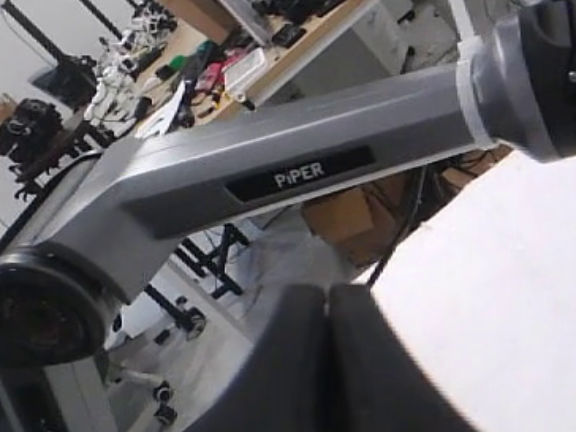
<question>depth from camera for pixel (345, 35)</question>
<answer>126.5 in.</answer>
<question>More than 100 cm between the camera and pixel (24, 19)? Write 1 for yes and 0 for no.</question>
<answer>1</answer>
